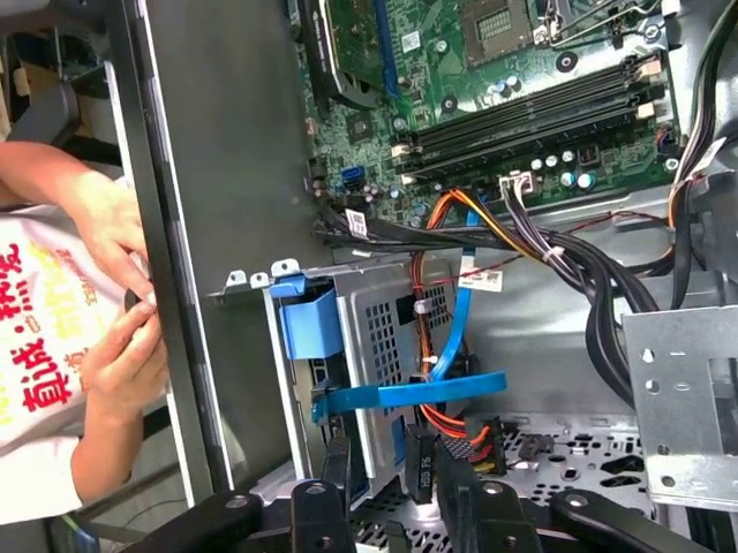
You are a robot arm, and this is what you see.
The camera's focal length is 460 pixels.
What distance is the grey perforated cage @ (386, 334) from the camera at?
around 24.6 centimeters
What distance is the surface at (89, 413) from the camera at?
around 53.4 centimeters
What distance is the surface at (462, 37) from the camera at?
around 29.8 centimeters
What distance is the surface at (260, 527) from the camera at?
around 10.6 centimeters
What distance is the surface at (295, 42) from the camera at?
around 36.6 centimeters
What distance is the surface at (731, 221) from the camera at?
around 14.3 centimeters
